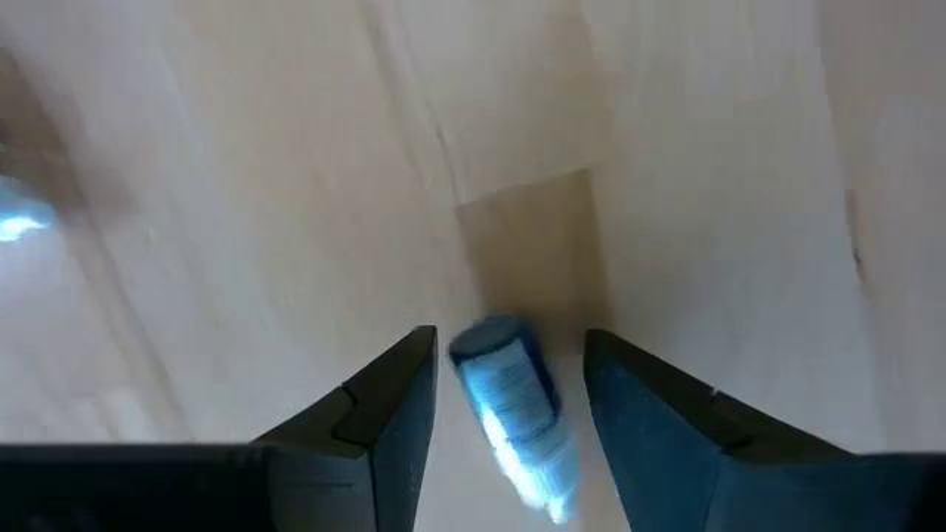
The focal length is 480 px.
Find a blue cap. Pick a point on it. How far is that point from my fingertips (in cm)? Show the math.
Where the fingertips would meet: at (520, 353), depth ≈ 11.0 cm
Blue cap: at (489, 339), depth ≈ 10.3 cm
Ahead = object depth - fingertip depth = 10.3 - 11.0 = -0.7 cm
Right of the fingertips ≈ -0.7 cm
Down from the fingertips ≈ -0.4 cm
Distance = √(ahead² + right² + down²) = √((-0.7)² + (-0.7)² + (-0.4)²) = 1.1 cm
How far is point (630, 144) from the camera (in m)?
0.100
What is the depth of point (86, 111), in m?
0.106
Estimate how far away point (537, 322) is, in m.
0.110
